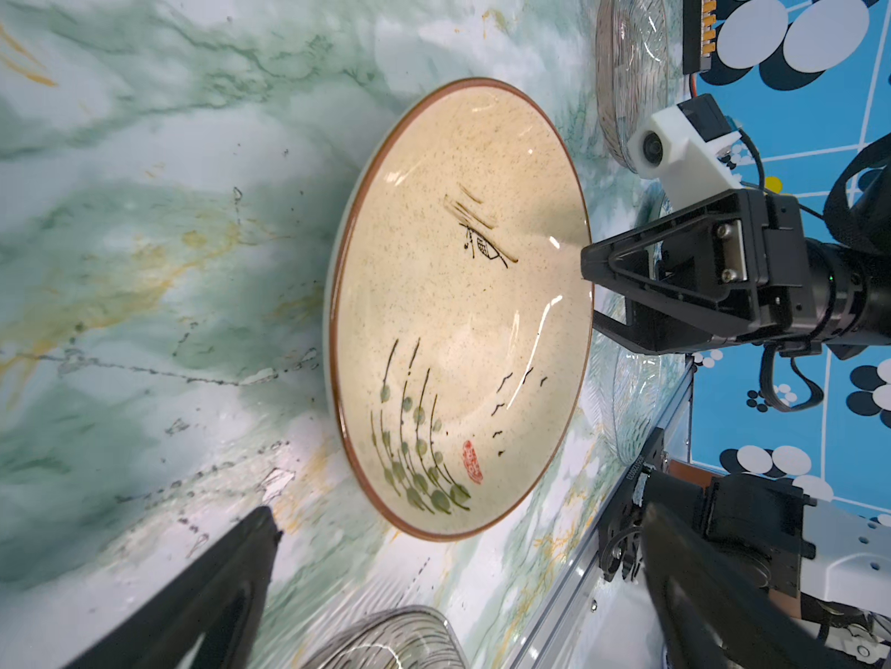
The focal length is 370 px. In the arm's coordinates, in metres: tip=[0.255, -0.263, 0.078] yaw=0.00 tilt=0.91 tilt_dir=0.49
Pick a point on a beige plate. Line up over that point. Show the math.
Beige plate: at (461, 296)
Where the gripper would land: (365, 476)
Gap right in the picture ~ 0.069 m
Gap up in the picture ~ 0.050 m
Picture right, in the arm's axes = (cos(yaw), sin(yaw)) = (cos(0.00), sin(0.00)) = (1.000, 0.000)
Picture up, in the arm's axes = (-sin(yaw), cos(yaw)) = (0.000, 1.000)
Move = gap right * picture right + gap up * picture up = 0.069 * (1.000, 0.000) + 0.050 * (0.000, 1.000) = (0.069, 0.050) m
Target = tip + move = (0.255, -0.263) + (0.069, 0.050) = (0.324, -0.213) m
Length of the move = sqrt(0.069**2 + 0.050**2) = 0.085 m
Lined up before the move (within 0.02 m)? 0.085 >= 0.02, so no
